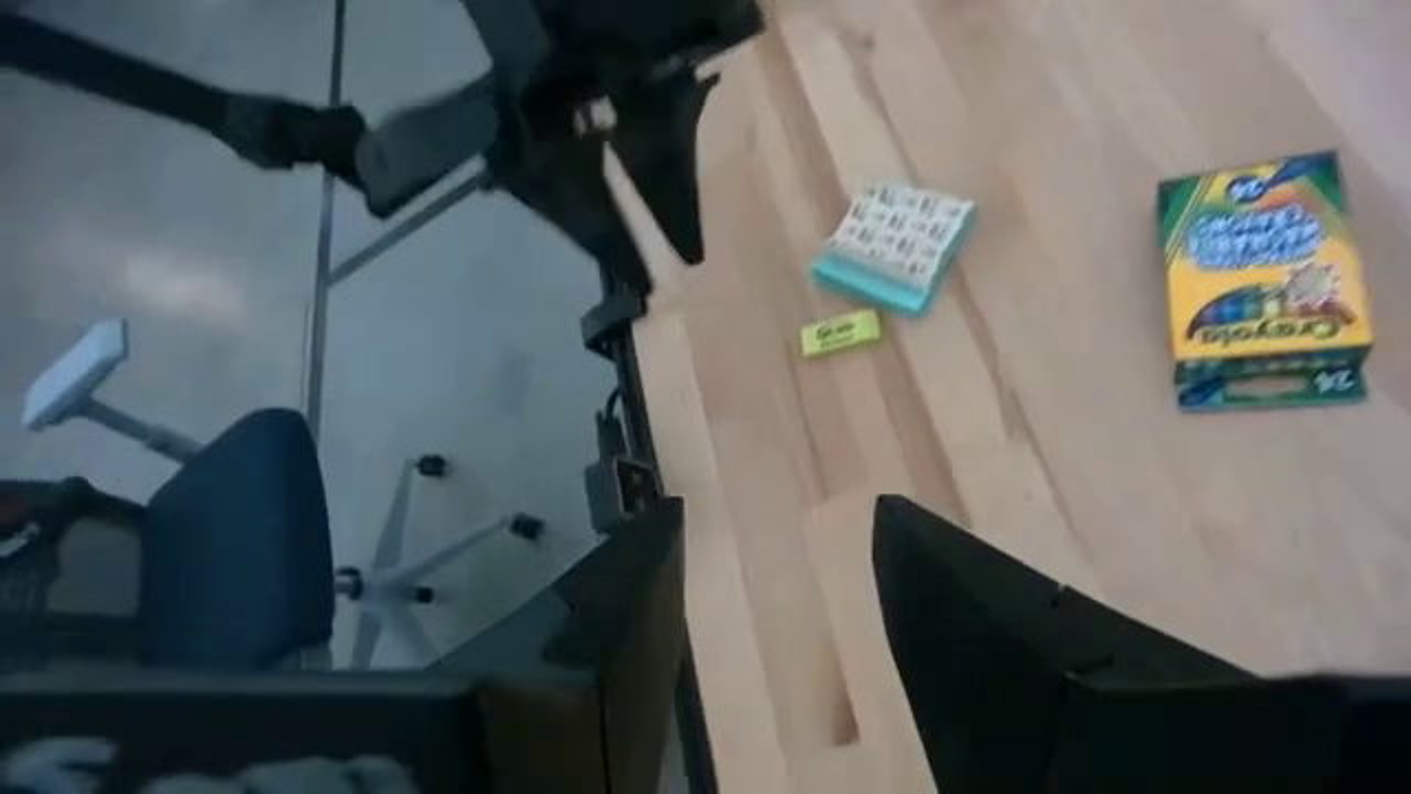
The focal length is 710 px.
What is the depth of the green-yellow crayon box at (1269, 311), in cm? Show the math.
Real size ≈ 11.4 cm
Opposite edges: (1255, 167), (1279, 406)
Size in pixels = sqrt((1279 - 1255)^2 + (406 - 167)^2) = 240 px
Distance = focal length * real size / size in pixels = 710 * 11.4 / 240 = 33.7 cm
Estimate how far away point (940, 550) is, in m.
0.084
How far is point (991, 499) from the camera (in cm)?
38.1
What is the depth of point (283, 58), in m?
3.072
